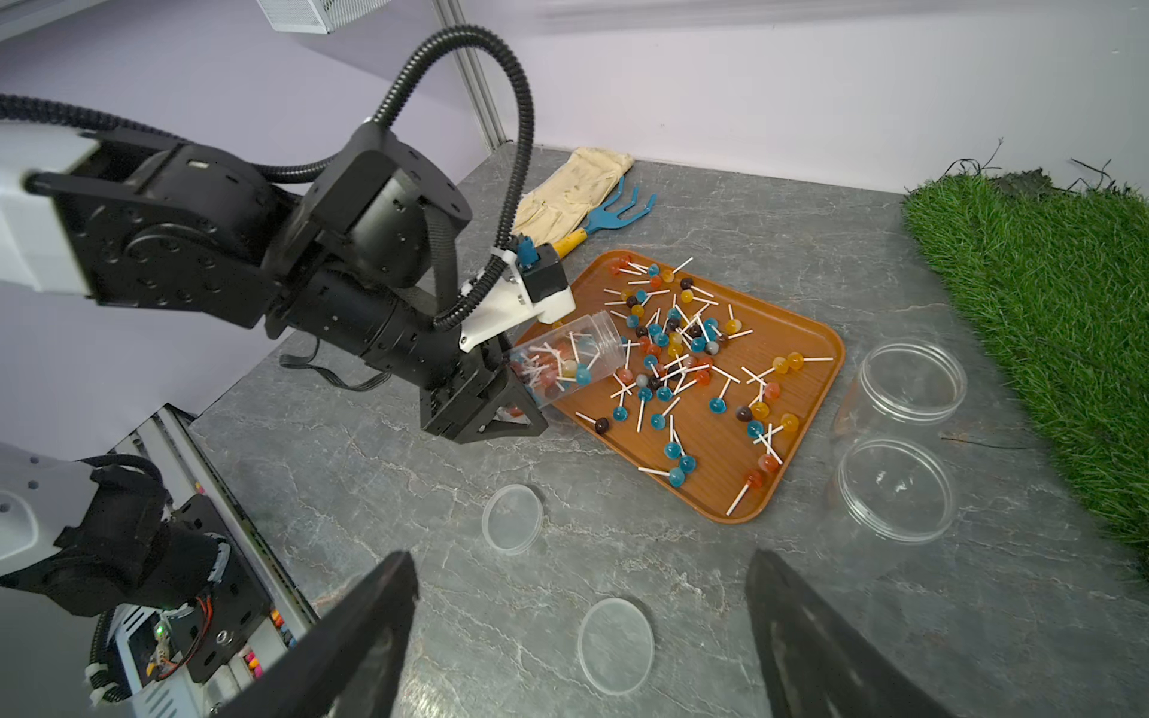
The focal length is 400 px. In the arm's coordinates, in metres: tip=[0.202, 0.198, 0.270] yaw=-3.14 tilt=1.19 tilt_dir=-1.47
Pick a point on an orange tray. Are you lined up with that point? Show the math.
Orange tray: at (814, 385)
Going straight down, the gripper lands at: (665, 674)
Gap right in the picture: about 0.165 m
Gap up in the picture: about 0.203 m
Picture right, in the arm's axes = (cos(yaw), sin(yaw)) = (cos(-3.14), sin(-3.14)) = (-1.000, -0.002)
Picture up, in the arm's axes = (-sin(yaw), cos(yaw)) = (0.002, -1.000)
Move = gap right * picture right + gap up * picture up = 0.165 * (-1.000, -0.002) + 0.203 * (0.002, -1.000) = (-0.165, -0.203) m
Goal = tip + move = (0.202, 0.198) + (-0.165, -0.203) = (0.037, -0.005) m
Distance to move = sqrt((-0.165)^2 + (-0.203)^2) = 0.262 m
Lined up (within 0.02 m)? 0.262 >= 0.02, so no
